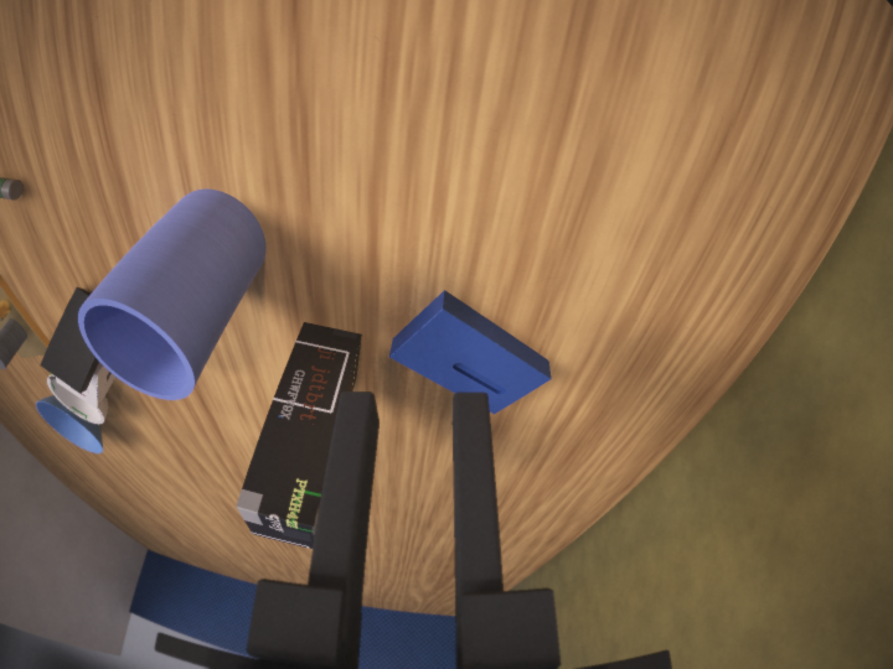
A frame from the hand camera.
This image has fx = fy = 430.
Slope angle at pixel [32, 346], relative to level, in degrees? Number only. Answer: 1
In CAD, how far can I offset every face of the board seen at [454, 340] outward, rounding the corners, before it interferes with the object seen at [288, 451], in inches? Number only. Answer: 0.8
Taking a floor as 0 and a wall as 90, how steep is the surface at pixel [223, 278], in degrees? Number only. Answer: 90
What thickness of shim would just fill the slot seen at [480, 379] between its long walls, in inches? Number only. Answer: 0.3
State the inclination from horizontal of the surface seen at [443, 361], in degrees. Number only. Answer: 0
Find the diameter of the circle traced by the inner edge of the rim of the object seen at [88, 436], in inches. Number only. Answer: 4.3
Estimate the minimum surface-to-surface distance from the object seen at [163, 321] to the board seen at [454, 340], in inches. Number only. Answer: 3.8
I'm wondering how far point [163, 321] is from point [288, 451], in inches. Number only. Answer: 3.8
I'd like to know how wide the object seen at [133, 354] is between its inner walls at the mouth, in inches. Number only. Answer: 2.4
